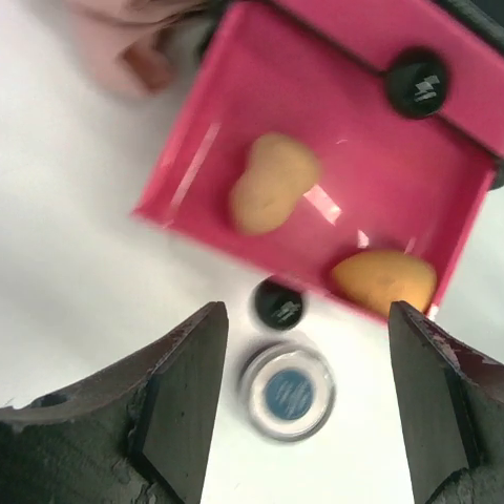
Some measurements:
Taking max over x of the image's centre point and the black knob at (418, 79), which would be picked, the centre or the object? The object.
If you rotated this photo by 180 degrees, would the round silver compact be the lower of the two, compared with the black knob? No.
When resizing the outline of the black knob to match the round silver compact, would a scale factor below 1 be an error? Yes.
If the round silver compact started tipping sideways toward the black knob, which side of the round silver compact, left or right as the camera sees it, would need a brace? Right.
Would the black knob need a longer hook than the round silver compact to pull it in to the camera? No.
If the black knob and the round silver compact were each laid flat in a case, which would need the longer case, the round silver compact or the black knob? The round silver compact.
